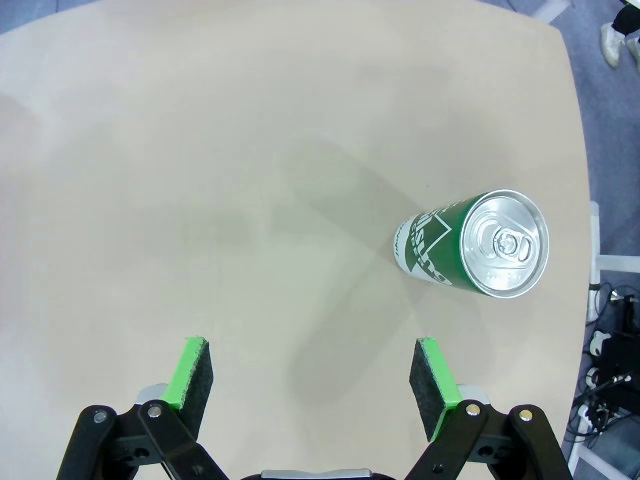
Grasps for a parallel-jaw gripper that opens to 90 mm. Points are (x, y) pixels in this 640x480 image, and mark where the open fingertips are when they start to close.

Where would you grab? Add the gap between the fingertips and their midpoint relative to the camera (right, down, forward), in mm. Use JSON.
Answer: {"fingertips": [[479, 177], [479, 308]], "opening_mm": 74, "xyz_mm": [90, -2, 190]}

